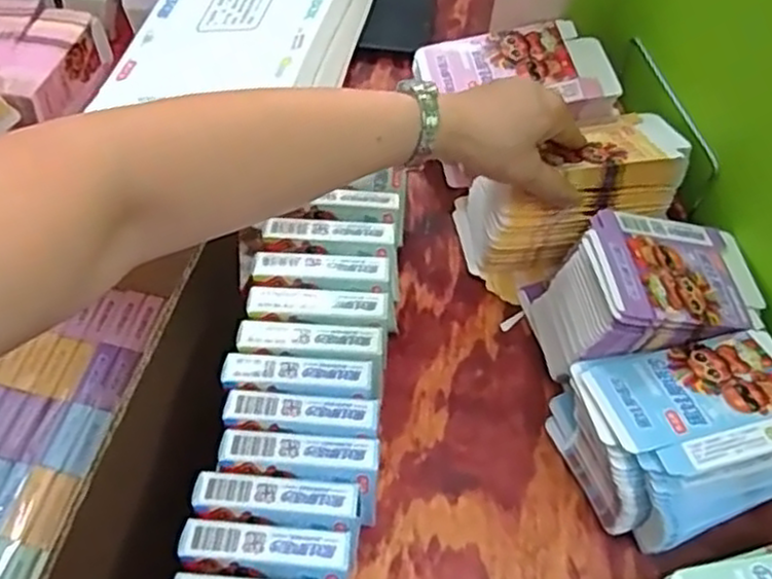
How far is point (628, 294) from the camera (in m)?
0.473
